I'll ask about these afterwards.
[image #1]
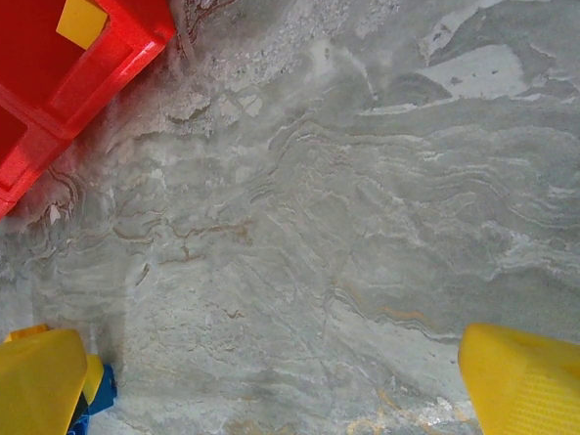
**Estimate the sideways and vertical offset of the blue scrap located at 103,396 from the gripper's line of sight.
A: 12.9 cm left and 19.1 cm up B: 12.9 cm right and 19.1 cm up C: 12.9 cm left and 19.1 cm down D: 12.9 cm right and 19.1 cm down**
C

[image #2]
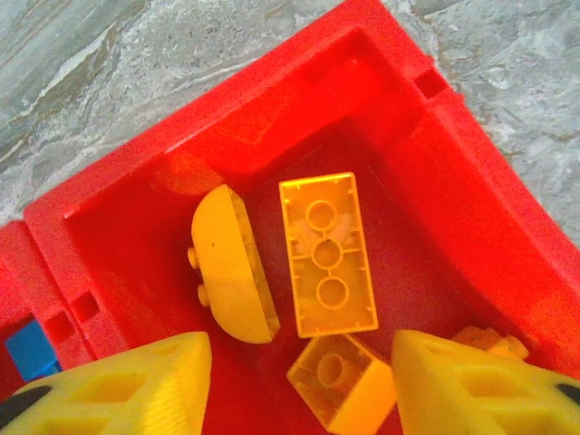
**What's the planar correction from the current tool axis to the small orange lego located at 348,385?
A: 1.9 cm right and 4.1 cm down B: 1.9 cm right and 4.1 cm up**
A

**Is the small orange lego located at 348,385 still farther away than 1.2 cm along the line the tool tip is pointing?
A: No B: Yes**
B

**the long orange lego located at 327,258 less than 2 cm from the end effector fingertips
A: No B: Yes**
A

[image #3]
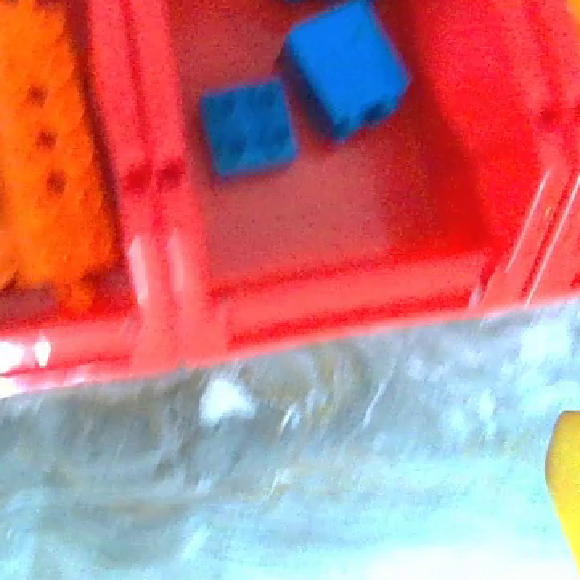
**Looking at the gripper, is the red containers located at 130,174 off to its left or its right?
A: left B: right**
A

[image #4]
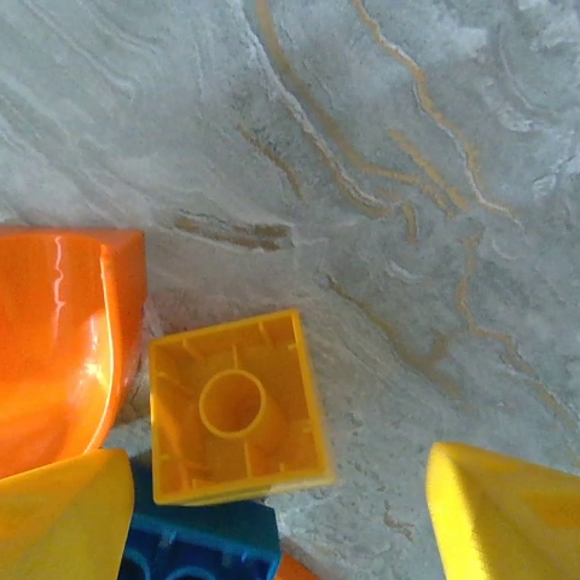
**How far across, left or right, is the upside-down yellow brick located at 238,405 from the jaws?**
0.9 cm left

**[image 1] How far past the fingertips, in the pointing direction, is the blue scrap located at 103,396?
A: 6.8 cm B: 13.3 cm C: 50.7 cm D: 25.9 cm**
B

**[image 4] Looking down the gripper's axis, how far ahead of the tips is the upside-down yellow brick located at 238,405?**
0.9 cm

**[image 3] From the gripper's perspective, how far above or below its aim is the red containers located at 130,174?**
0.6 cm up

